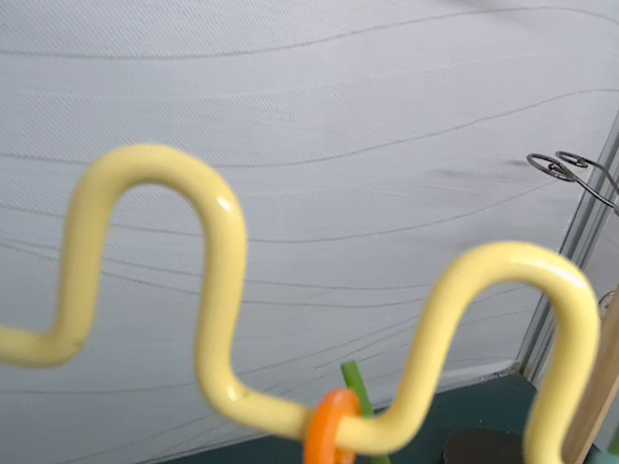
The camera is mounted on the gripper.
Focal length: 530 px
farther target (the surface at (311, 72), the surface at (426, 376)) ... the surface at (311, 72)
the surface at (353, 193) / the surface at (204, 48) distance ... 19.1 cm
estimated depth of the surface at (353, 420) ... 9.3 cm
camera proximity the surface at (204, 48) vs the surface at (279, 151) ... the surface at (204, 48)
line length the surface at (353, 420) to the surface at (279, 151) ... 37.6 cm
